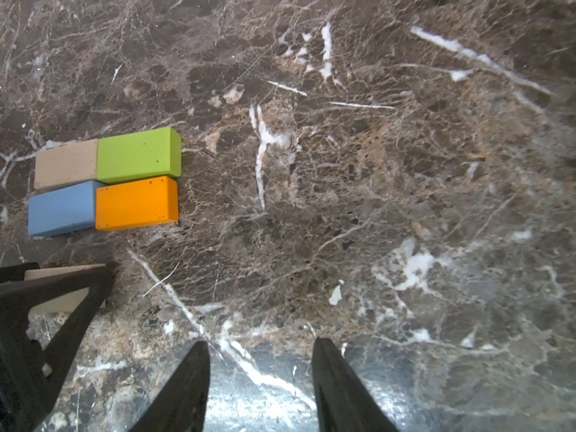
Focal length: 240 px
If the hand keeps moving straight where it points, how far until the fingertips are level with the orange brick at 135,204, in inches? 3.5 in
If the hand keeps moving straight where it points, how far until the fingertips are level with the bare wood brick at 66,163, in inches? 4.7 in
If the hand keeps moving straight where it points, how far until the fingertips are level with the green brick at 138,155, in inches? 4.3 in
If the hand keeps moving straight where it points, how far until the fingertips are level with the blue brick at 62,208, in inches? 3.9 in
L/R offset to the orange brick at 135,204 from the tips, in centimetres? 8.9 cm to the left
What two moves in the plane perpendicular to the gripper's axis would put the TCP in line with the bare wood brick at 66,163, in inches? 6.0 in to the left, 1.5 in up
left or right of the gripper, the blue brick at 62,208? Left
